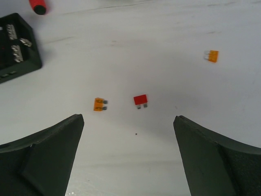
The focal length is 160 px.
From the end effector fingertips to the box @ (16, 45) it is 21.2 centimeters.
